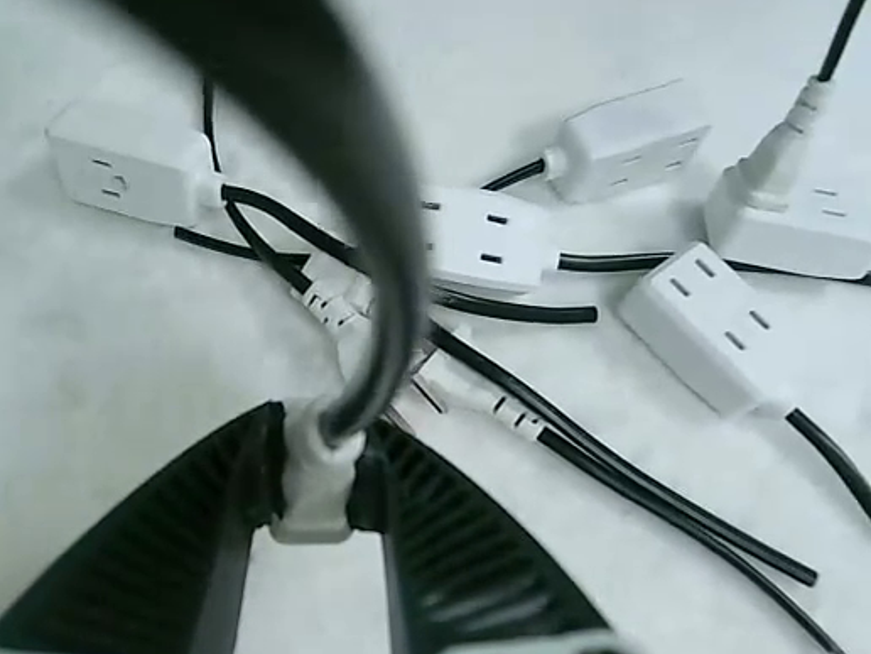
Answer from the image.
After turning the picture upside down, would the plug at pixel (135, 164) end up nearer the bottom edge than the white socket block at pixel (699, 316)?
Yes.
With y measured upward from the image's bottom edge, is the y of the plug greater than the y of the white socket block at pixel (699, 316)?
Yes.
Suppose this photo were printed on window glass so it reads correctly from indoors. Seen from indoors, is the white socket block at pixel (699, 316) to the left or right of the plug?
Right.
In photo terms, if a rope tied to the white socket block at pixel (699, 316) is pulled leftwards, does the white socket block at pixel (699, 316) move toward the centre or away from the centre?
Toward the centre.
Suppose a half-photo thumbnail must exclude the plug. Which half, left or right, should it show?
Right.
